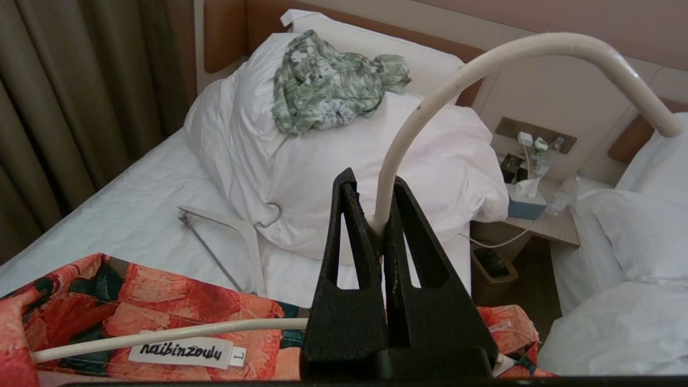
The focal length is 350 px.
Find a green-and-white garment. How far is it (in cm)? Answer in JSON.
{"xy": [328, 86], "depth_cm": 97.2}
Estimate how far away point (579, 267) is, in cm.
135.8
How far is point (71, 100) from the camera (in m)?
1.457
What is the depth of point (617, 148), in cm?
156.0
